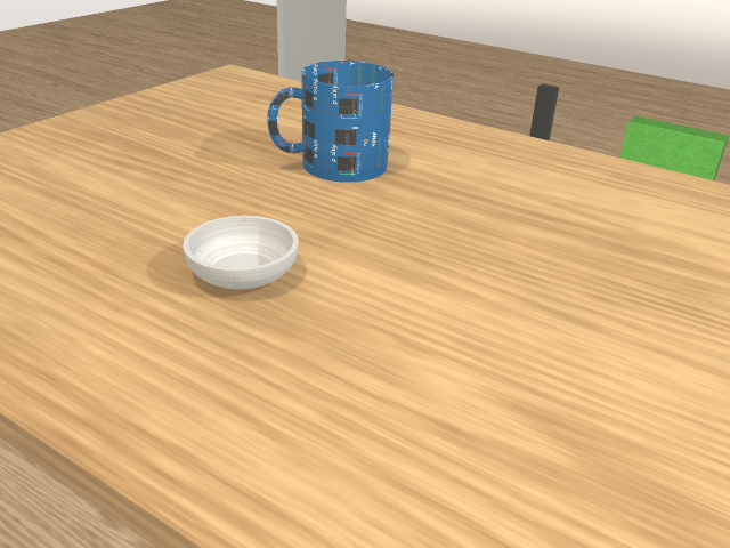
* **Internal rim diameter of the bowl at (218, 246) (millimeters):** 78
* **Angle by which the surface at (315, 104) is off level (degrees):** 90
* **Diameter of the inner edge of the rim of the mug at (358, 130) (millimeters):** 86
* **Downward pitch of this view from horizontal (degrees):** 32
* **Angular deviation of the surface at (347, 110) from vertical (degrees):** 0
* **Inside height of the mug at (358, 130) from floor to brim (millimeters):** 91
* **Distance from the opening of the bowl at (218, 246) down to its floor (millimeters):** 25
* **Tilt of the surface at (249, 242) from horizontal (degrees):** 46
